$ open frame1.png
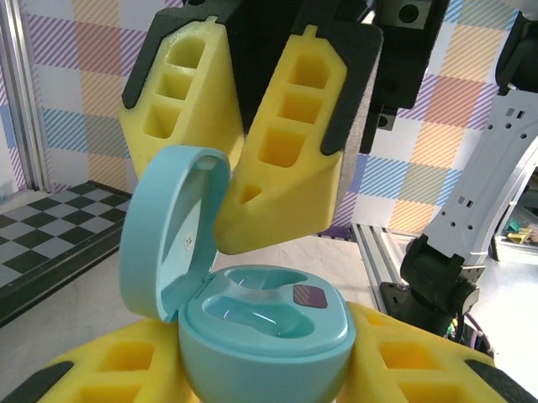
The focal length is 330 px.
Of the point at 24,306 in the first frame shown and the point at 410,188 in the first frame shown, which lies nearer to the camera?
point at 24,306 in the first frame shown

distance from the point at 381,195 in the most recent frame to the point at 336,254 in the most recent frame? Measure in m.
0.19

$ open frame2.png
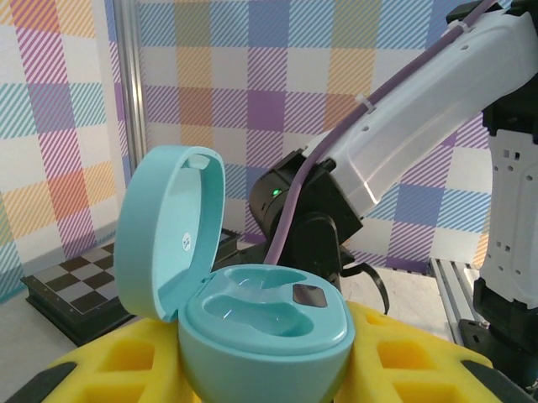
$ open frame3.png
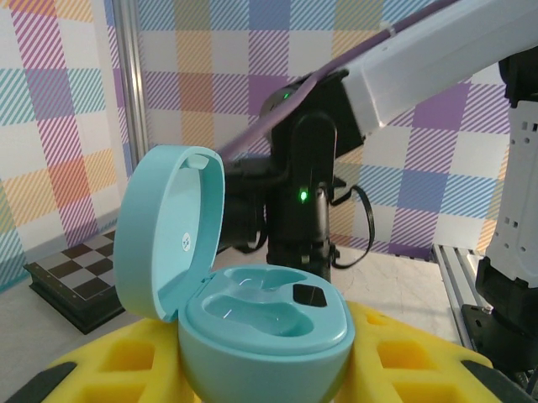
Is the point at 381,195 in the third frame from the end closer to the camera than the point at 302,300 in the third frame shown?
No.

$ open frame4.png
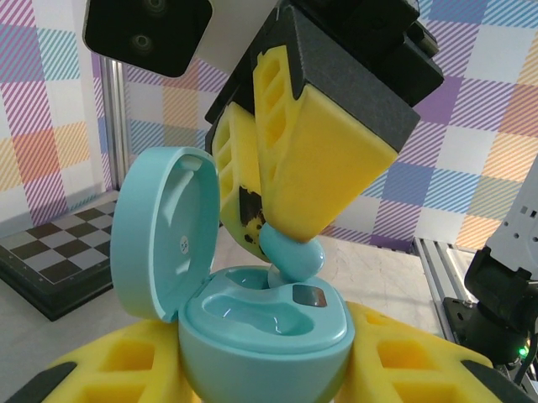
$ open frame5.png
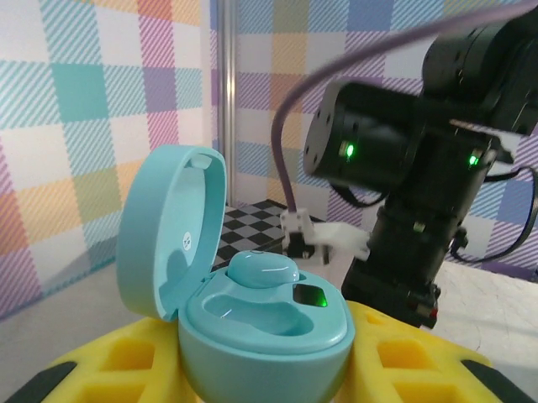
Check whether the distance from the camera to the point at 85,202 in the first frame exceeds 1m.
No.

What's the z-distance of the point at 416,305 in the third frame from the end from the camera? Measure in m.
0.54

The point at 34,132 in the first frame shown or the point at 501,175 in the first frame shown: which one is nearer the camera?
point at 501,175 in the first frame shown

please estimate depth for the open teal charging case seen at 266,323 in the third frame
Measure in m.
0.07

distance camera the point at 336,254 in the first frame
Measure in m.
0.64

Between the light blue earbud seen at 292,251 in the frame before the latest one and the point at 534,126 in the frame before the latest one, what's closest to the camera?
light blue earbud seen at 292,251 in the frame before the latest one

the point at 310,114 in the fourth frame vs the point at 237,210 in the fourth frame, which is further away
point at 237,210 in the fourth frame

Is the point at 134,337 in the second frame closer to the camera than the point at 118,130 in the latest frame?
Yes.

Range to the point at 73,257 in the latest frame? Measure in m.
0.58

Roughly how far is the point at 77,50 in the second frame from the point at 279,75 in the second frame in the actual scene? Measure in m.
0.41

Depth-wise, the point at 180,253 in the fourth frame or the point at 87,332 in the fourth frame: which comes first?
point at 180,253 in the fourth frame

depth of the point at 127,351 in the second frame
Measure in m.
0.07

